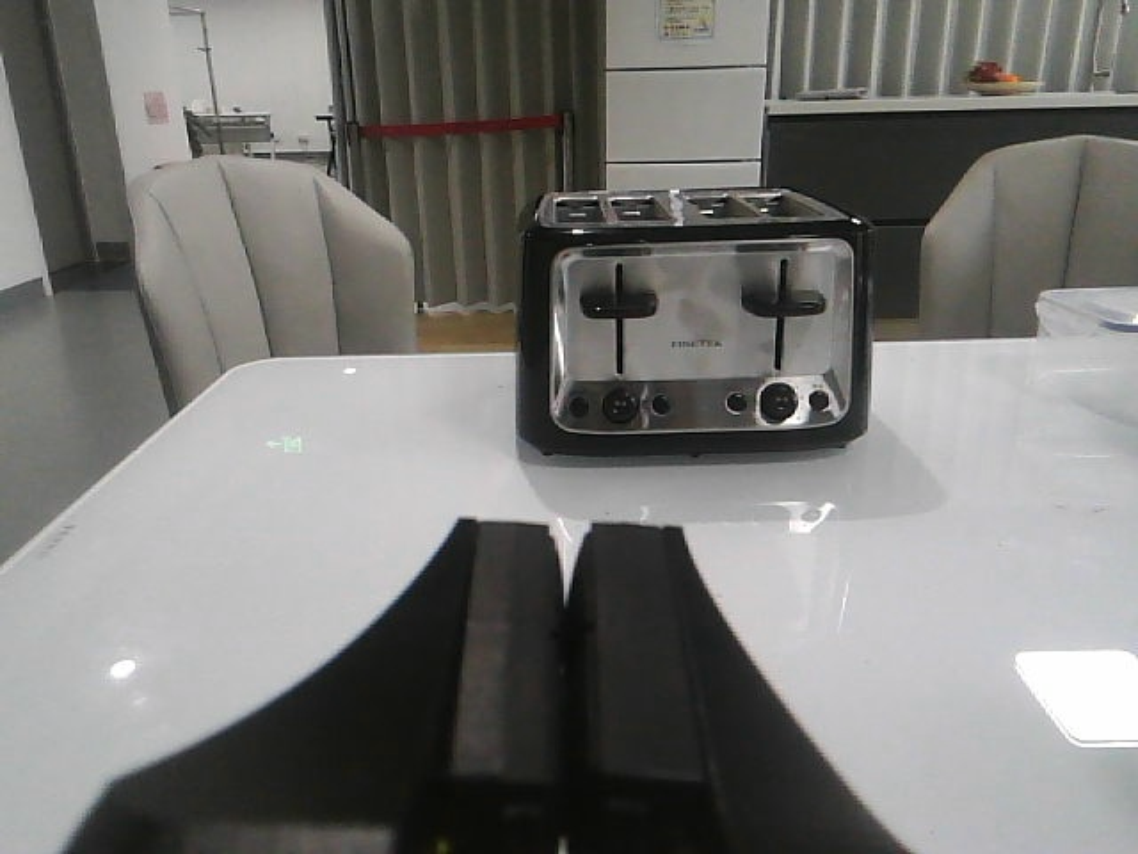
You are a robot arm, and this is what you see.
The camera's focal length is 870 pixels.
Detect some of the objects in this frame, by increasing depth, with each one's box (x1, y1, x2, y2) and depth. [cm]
- black and silver toaster: [517, 189, 871, 455]; 62.0 cm
- clear plastic container: [1035, 286, 1138, 425]; 73.0 cm
- beige chair: [128, 157, 414, 411]; 158.0 cm
- beige chair: [919, 135, 1138, 338]; 161.5 cm

